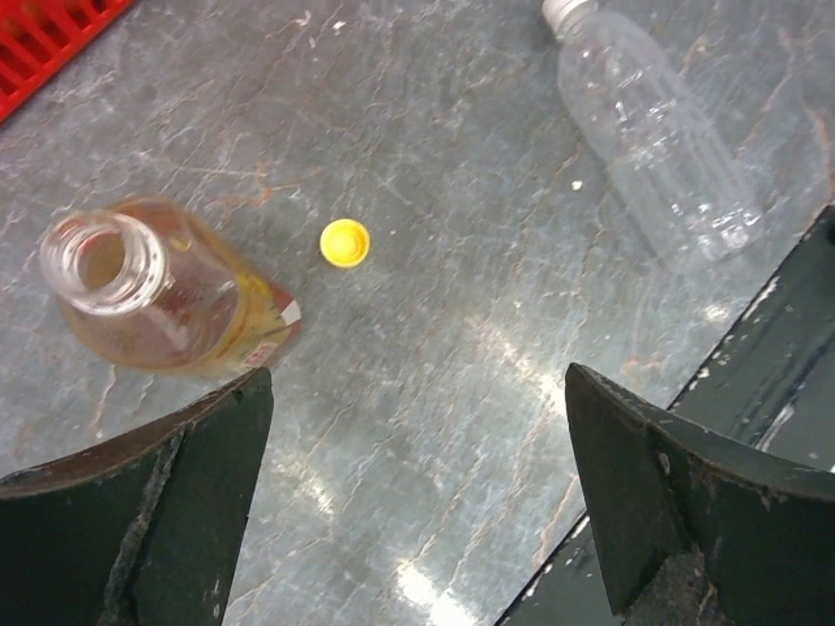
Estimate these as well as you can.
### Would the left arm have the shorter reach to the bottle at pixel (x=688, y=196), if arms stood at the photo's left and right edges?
No

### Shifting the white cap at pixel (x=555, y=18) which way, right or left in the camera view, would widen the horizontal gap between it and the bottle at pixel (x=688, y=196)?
Left

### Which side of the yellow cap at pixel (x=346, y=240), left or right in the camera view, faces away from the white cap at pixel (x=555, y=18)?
Left

